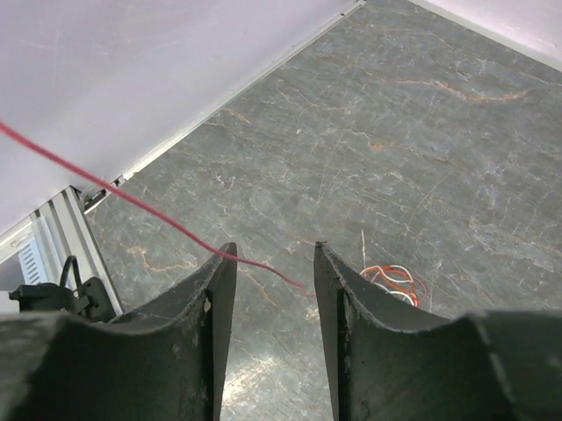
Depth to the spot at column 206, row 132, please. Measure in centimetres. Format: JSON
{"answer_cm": 60.9}

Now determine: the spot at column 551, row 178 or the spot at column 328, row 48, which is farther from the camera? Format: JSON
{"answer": "spot at column 328, row 48"}

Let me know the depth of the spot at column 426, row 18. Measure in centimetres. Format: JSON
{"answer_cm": 59.6}

